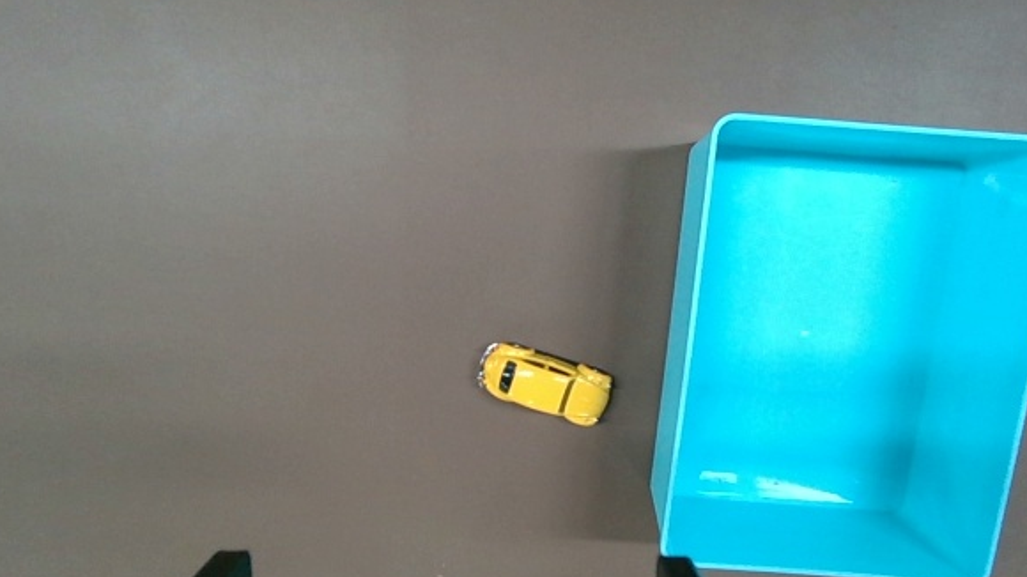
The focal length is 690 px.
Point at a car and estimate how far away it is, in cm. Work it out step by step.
Position in the image: (546, 388)
Edge pixels: (480, 362), (608, 403)
Size in pixels = √((608 − 480)² + (403 − 362)²) = 134 px
Physical size ≈ 10.9 cm
Depth = focal length × physical size ÷ size in pixels = 690 × 10.9 ÷ 134 = 56.1 cm
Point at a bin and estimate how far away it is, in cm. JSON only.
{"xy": [679, 335], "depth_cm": 49.8}
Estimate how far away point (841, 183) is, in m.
0.54
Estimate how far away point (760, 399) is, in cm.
57.5
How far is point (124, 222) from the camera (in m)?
0.57
